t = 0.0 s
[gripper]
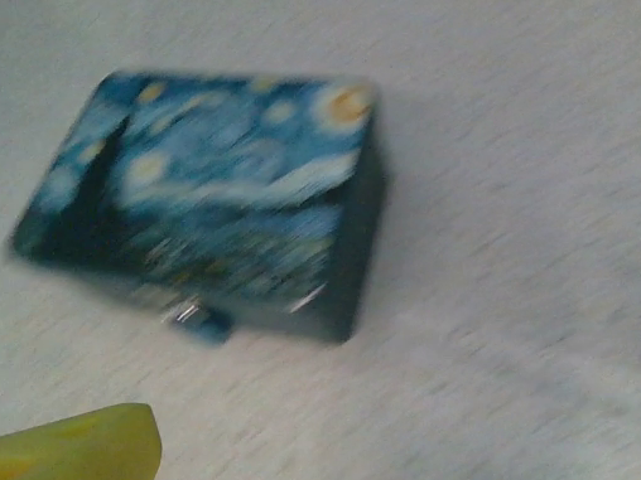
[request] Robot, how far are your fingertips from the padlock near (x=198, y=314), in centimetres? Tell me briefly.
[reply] Around 19.7 centimetres to the padlock near (x=198, y=314).
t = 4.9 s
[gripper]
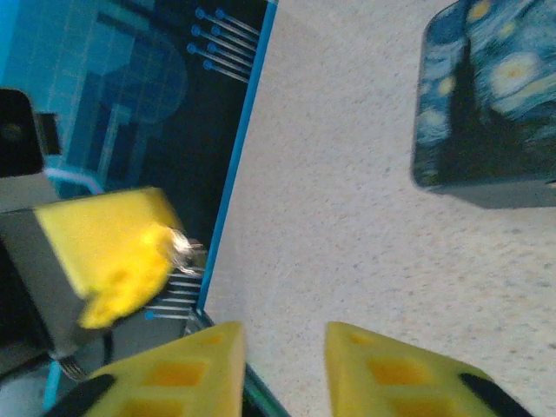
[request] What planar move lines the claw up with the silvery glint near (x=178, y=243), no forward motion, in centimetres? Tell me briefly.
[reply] 4.0 centimetres left and 0.4 centimetres up to line up with the silvery glint near (x=178, y=243).
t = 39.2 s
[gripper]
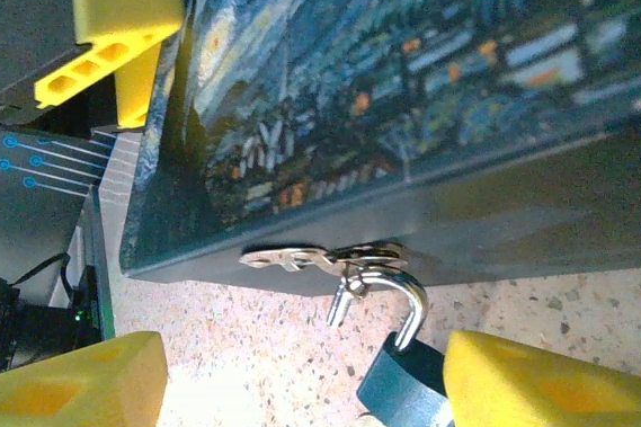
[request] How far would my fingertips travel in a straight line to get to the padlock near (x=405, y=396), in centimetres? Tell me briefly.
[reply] Distance is 3.2 centimetres.
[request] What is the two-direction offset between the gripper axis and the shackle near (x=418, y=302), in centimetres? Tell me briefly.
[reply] Just 2.6 centimetres right and 0.5 centimetres up.
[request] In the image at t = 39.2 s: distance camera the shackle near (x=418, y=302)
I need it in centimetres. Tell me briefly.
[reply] Maybe 10.0 centimetres.
